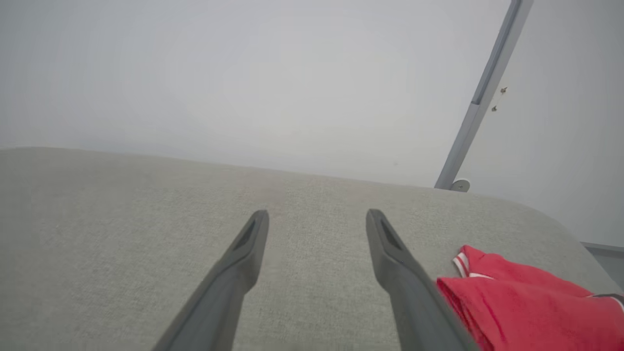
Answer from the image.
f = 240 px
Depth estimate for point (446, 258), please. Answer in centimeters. 26.0
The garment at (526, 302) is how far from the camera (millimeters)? 176
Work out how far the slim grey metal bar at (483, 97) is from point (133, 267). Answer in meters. 0.624
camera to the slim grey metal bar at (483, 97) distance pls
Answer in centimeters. 47.4
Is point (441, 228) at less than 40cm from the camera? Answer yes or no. yes
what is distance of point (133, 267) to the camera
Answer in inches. 9.2
